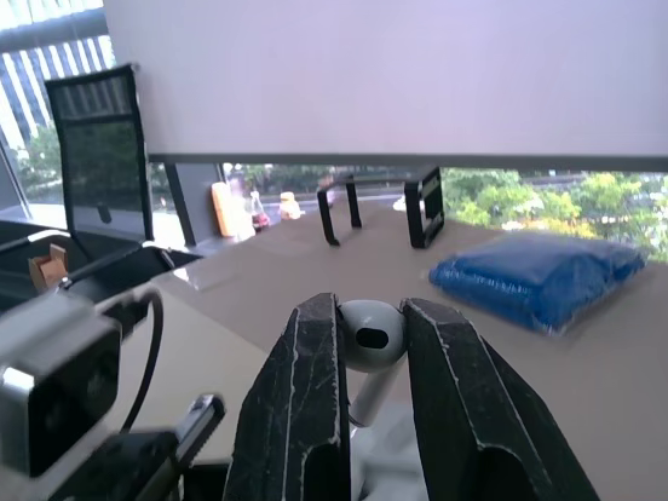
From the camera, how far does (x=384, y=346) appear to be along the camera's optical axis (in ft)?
0.320

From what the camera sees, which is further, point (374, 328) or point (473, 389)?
point (374, 328)

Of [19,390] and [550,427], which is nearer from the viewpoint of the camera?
[550,427]

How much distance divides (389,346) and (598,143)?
794mm

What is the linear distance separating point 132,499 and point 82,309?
0.067 m

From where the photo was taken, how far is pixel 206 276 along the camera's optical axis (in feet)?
2.141

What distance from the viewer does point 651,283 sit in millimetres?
475

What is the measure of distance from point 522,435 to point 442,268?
0.443 m

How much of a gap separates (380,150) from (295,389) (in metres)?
0.961

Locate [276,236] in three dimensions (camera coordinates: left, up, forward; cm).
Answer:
(8.7, 2.1, 73.6)

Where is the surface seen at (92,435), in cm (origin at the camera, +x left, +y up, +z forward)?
(8.8, -6.7, 17.1)

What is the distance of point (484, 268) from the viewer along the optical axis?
1.508 feet

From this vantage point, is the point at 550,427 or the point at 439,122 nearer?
the point at 550,427

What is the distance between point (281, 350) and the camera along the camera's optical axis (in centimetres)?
7.6

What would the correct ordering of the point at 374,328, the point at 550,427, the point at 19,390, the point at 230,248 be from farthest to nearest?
1. the point at 230,248
2. the point at 19,390
3. the point at 374,328
4. the point at 550,427

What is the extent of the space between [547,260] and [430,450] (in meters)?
0.419

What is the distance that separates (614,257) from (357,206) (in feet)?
1.163

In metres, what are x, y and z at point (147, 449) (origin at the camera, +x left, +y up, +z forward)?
(0.069, -0.074, 0.174)

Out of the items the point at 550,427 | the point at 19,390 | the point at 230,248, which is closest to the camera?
the point at 550,427

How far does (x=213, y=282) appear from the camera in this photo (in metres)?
0.629

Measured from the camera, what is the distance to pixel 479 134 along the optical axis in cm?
86.2

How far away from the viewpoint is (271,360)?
0.246 ft

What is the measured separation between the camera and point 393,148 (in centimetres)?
97.2
